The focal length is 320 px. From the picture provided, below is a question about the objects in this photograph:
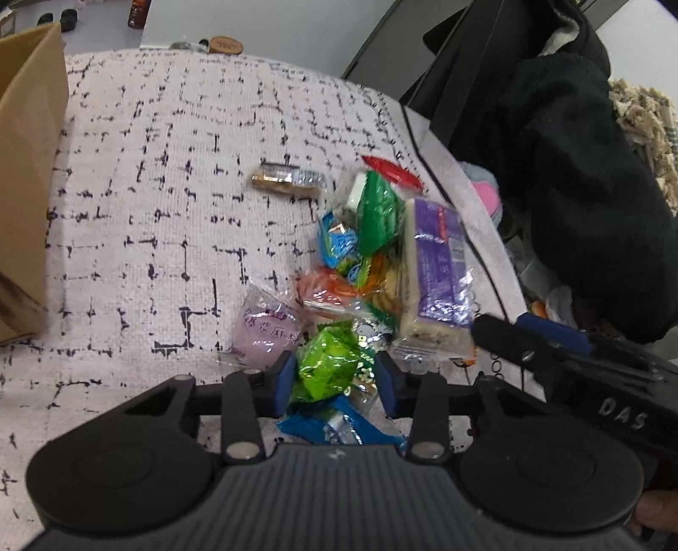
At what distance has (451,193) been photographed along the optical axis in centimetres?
32.4

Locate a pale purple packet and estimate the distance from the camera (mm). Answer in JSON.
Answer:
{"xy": [266, 330], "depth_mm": 170}

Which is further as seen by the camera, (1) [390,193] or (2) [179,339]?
(1) [390,193]

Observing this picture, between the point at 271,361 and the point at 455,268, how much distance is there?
13.1 centimetres

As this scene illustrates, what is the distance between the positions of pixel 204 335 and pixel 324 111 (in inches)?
10.62

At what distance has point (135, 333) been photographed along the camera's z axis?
5.93 inches

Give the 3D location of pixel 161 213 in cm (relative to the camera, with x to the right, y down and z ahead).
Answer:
(-11.6, -4.6, 18.5)

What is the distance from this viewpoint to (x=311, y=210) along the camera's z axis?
240mm

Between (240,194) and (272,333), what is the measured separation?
0.372 ft

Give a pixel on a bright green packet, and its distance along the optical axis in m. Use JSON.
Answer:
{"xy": [328, 364], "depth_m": 0.153}

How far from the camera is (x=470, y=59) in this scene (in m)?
0.276

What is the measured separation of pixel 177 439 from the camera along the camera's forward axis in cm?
5.8

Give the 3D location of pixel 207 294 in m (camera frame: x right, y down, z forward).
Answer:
(-0.079, 0.007, 0.183)

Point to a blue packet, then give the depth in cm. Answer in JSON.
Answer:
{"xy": [339, 428], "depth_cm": 13.6}

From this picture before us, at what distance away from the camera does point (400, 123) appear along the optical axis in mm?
377

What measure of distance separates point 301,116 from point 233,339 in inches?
9.36

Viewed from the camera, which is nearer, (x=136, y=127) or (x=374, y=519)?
(x=374, y=519)

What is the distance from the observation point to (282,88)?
0.301 m

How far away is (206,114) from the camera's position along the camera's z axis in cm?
23.9

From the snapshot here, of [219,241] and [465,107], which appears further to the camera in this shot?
[465,107]

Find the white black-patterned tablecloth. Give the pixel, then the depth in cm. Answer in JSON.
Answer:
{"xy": [147, 211], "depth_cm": 18.0}
